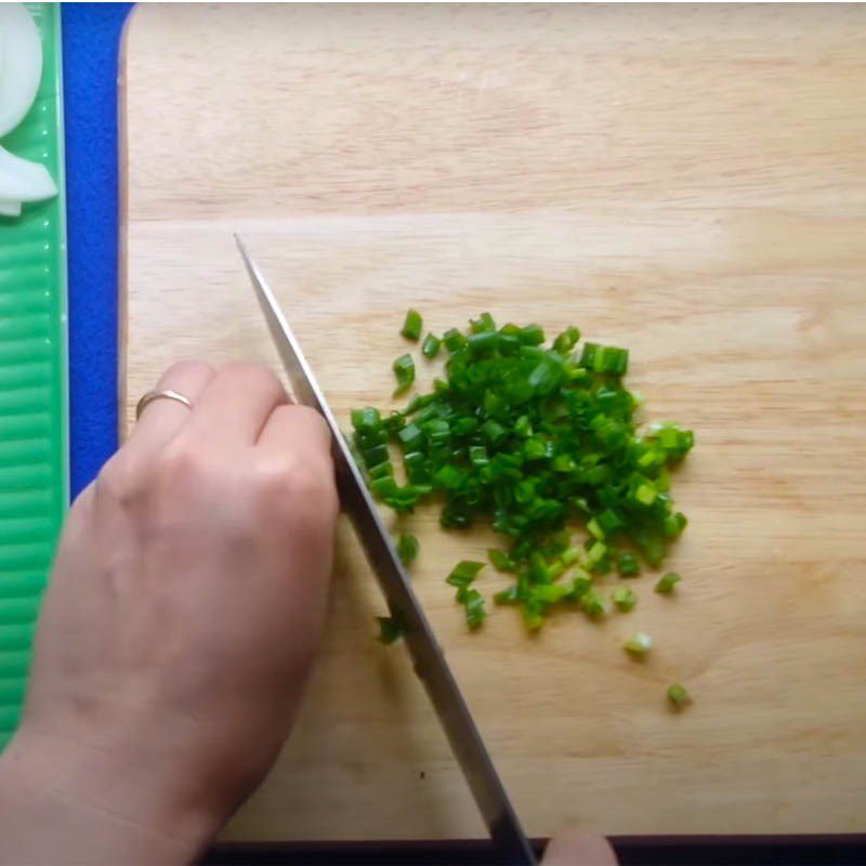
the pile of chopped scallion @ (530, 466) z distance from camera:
21.2 inches
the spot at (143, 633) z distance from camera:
18.0 inches
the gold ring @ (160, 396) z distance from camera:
19.5 inches
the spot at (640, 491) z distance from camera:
21.0 inches
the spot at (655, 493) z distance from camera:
21.1 inches
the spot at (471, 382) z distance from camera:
21.2 inches
